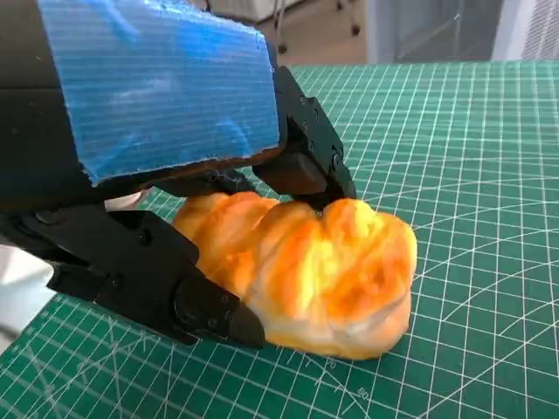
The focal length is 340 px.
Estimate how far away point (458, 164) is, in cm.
19.3
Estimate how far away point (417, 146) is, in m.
0.212
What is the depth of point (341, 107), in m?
0.263
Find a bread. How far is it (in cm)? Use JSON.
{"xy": [325, 279], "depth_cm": 12.2}
